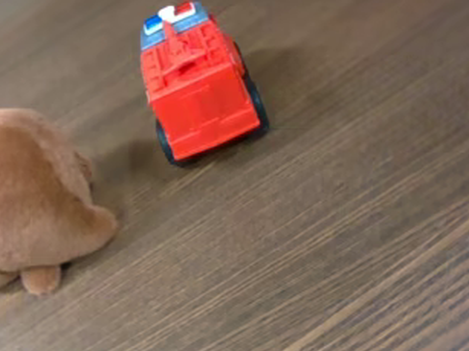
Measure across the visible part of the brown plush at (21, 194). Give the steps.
Actual size ~ 10.1 cm
Edges: (21, 110), (21, 281)
Apparent size = 281 - 110 = 171 px
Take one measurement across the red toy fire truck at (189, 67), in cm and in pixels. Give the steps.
Actual size ~ 8.4 cm
Edges: (167, 8), (219, 144)
Apparent size = sqrt((219 - 167)**2 + (144 - 8)**2) = 146 px
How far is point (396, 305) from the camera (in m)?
0.212
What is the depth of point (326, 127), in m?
0.285
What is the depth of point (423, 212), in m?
0.231
